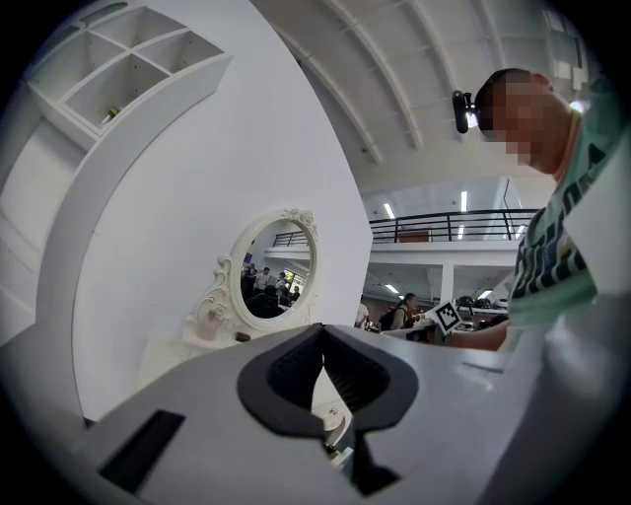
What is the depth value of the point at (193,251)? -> 0.49 m
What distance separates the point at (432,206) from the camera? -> 4.58 m
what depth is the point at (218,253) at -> 0.56 m
